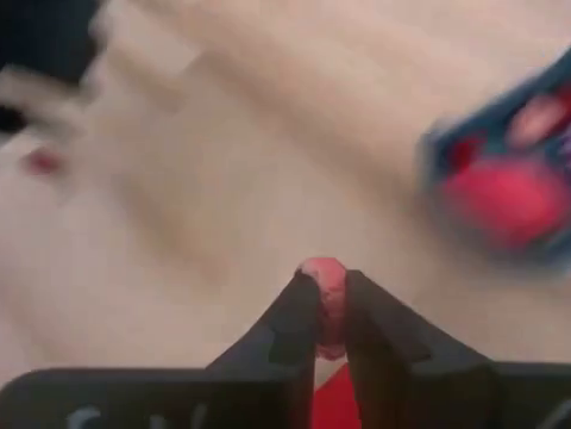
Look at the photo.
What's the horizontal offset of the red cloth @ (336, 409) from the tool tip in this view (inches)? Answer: 0.5 inches right to line up with the red cloth @ (336, 409).
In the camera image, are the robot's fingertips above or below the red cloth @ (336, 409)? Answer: The robot's fingertips appear above the red cloth @ (336, 409) in the camera image.
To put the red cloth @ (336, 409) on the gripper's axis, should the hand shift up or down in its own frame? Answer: For pointing at the red cloth @ (336, 409), the required vertical shift in the gripper's own frame is down.
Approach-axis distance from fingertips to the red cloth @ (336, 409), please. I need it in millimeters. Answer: Something like 73 millimeters.
